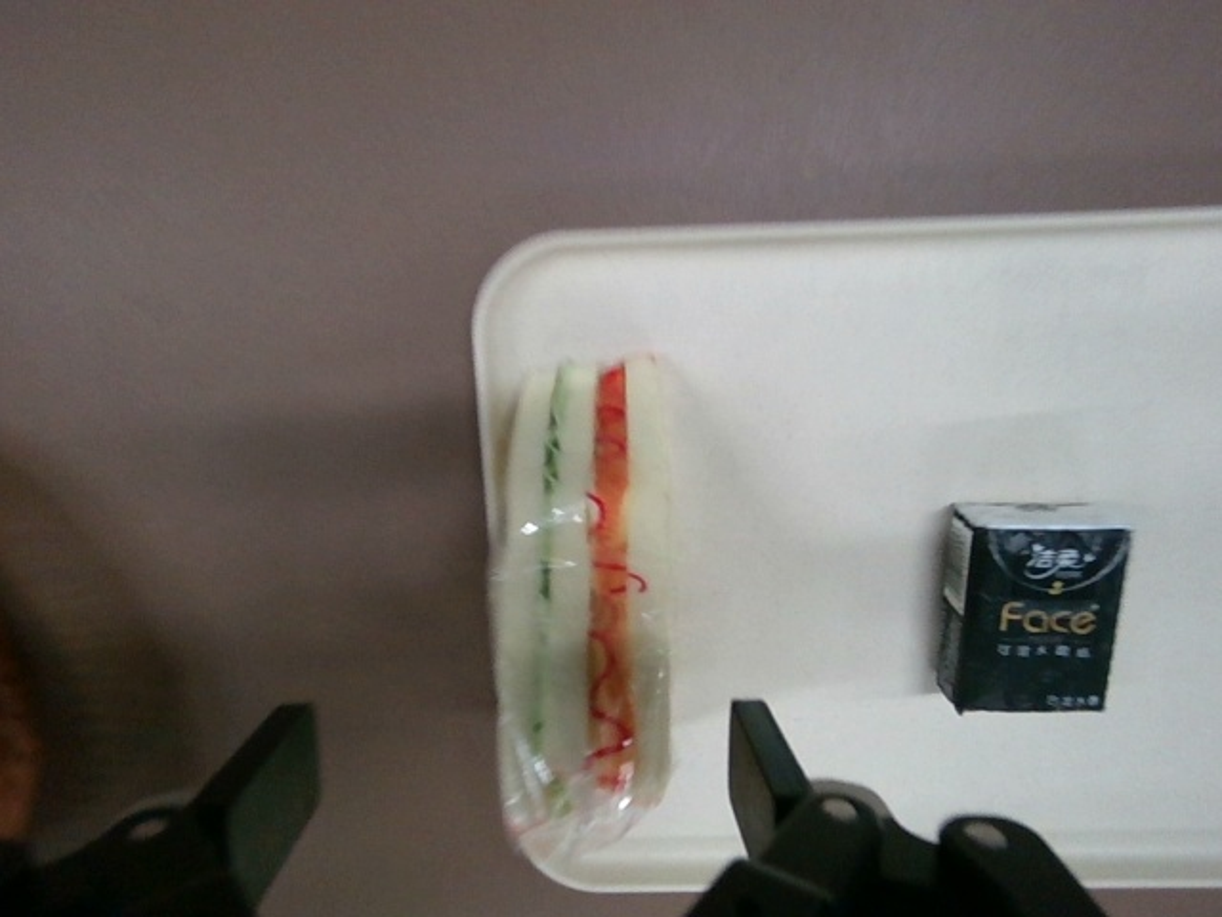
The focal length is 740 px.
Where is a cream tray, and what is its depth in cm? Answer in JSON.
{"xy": [860, 365], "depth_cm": 26.3}
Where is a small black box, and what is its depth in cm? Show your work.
Position in the image: (1032, 604)
Endpoints: (1029, 712), (1037, 508)
Size in pixels = √((1037 - 1029)² + (712 - 508)²) = 204 px
Actual size ≈ 7.4 cm
Depth = focal length × actual size / size in pixels = 740 × 7.4 / 204 = 26.8 cm
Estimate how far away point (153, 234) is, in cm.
26.2
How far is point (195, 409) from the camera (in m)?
0.28
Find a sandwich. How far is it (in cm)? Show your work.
Position in the image: (583, 602)
Endpoints: (493, 610), (669, 611)
Size in pixels = √((669 - 493)² + (611 - 610)²) = 176 px
Actual size ≈ 5.1 cm
Depth = focal length × actual size / size in pixels = 740 × 5.1 / 176 = 21.4 cm
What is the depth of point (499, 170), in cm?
25.2
